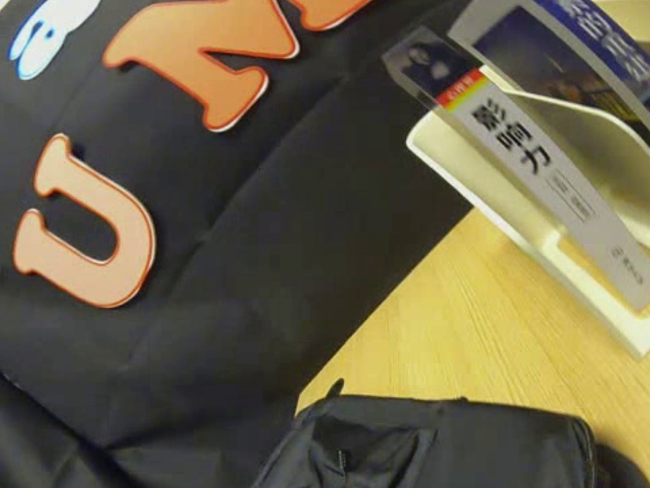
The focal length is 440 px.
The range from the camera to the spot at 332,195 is 68.8 cm.
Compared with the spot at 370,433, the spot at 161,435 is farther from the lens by 55.7 cm.
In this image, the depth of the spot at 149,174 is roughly 68.4 cm.
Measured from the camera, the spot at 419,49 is 20.9 cm away.
